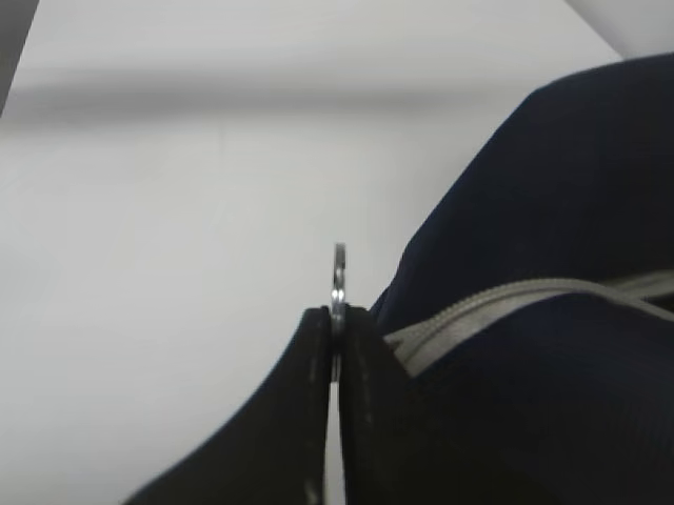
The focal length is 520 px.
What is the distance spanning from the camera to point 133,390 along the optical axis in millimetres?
299

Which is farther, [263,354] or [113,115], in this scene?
[113,115]

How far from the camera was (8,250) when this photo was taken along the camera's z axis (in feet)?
1.18

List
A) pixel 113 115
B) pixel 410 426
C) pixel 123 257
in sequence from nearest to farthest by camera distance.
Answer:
pixel 410 426
pixel 123 257
pixel 113 115

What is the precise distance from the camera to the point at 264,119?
475mm

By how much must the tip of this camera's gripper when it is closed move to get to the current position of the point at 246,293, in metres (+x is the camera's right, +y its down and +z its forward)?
(-0.061, 0.015, 0.226)

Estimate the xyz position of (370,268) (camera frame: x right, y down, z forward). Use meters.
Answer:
(0.022, 0.025, 0.366)

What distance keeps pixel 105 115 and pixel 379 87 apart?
0.26m

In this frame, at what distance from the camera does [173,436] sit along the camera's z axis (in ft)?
0.93

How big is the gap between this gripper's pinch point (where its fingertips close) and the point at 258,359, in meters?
0.21

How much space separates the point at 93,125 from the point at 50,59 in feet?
0.41

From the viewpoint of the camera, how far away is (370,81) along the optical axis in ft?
1.74

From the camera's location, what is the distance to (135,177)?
0.41m

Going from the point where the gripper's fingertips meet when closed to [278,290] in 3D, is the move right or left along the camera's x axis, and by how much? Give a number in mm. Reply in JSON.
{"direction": "left", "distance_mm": 40}

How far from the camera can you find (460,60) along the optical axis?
22.28 inches

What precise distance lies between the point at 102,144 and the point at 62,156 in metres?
0.03

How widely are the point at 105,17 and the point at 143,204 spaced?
306 millimetres

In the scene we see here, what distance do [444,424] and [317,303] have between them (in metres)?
0.27

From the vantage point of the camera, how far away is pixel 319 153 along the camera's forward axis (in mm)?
448

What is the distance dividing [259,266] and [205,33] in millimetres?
336

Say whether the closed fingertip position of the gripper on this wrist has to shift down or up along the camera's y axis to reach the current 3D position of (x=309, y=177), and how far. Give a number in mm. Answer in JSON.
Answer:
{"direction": "up", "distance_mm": 72}

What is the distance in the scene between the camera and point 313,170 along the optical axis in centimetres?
43.2

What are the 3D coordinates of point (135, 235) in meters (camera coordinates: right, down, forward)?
(-0.147, 0.001, 0.374)

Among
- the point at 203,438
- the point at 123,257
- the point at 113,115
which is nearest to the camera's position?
the point at 203,438

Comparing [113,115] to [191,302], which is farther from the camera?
[113,115]

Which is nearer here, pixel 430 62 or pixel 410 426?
pixel 410 426

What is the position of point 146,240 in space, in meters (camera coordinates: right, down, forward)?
(-0.138, 0.005, 0.371)
